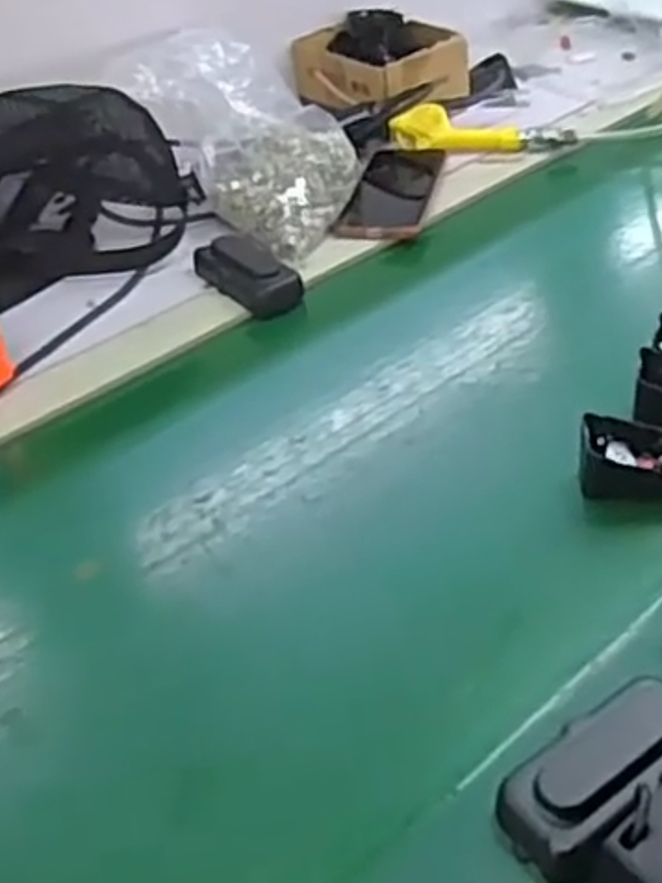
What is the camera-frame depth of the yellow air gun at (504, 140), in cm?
110.3
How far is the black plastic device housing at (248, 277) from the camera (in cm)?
90.9
